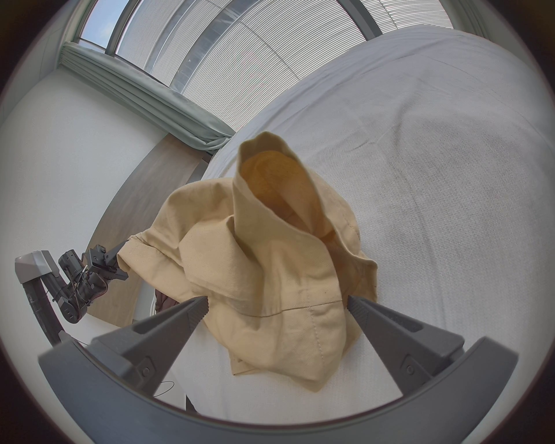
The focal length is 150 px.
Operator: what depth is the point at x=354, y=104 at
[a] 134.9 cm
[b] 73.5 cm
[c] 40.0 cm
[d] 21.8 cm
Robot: d
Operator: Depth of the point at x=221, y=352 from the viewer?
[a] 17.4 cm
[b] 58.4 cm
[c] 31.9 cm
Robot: a
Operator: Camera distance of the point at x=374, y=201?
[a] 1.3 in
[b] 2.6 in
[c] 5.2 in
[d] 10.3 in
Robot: c
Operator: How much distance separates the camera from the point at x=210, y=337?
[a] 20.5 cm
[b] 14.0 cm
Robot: a
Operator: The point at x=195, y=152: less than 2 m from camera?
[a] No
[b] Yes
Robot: b
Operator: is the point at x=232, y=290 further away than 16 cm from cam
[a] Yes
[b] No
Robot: b
